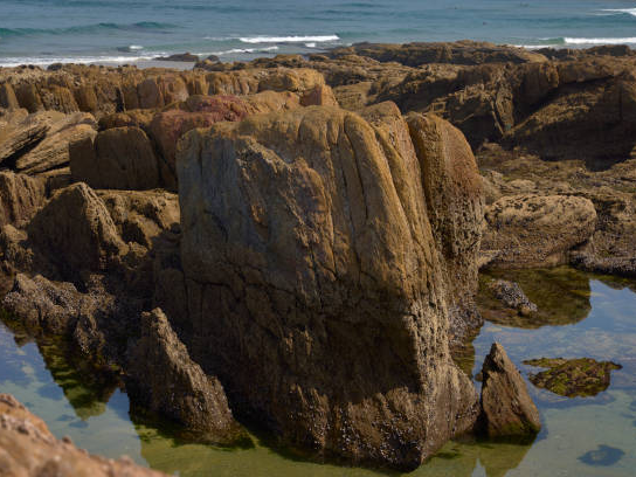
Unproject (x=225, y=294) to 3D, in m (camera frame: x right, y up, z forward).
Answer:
(-0.98, -0.59, 7.17)

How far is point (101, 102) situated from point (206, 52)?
34.9m

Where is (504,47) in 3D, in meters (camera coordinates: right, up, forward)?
(11.15, 11.43, 40.52)

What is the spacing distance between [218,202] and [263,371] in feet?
6.03

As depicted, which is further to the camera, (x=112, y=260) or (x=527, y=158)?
(x=527, y=158)

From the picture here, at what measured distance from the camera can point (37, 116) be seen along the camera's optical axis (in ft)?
45.4

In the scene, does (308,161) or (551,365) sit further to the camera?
(551,365)

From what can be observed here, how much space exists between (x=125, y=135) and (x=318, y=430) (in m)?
7.14

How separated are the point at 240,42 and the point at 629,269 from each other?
169 feet

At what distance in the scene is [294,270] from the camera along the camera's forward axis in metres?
6.43

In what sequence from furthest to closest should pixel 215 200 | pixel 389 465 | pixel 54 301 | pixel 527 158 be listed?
pixel 527 158 > pixel 54 301 > pixel 215 200 > pixel 389 465

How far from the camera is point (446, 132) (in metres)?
8.87

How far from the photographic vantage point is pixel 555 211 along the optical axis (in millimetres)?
11804

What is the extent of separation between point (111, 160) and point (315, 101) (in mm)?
3930

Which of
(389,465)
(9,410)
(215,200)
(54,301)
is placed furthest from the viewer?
(54,301)

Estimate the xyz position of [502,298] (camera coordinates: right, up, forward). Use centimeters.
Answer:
(270, -88, 993)

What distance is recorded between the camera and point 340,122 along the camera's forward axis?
669 centimetres

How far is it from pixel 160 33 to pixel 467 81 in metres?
46.0

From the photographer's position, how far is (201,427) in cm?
639

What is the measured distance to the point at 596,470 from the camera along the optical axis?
237 inches

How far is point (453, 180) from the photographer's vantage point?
8.78 meters

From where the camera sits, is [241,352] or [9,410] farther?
[241,352]

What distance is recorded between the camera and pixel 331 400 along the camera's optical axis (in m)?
6.27
